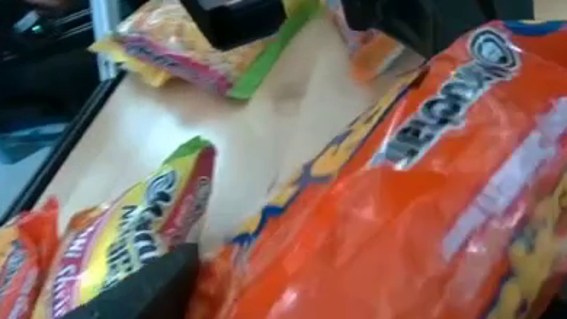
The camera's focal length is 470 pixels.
Operator: gap between jaw tips and the red-orange spicy chicken packet at (377, 287), in inches? Answer in JSON.
Robot: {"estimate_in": 1.9}
